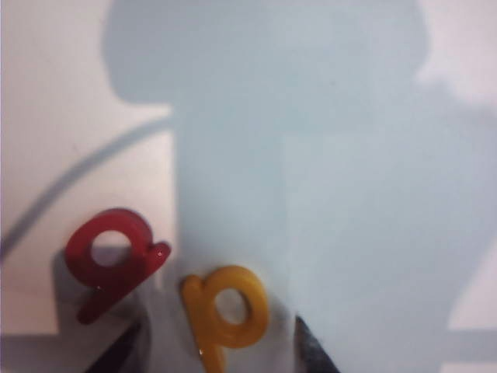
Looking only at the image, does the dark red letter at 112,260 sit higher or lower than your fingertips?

The dark red letter at 112,260 is higher in the image.

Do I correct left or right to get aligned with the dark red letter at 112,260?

The dark red letter at 112,260 lies to the gripper's left.

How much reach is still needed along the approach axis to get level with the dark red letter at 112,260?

In the pointing direction, the distance still to close between the jaws and the dark red letter at 112,260 is 12 millimeters.

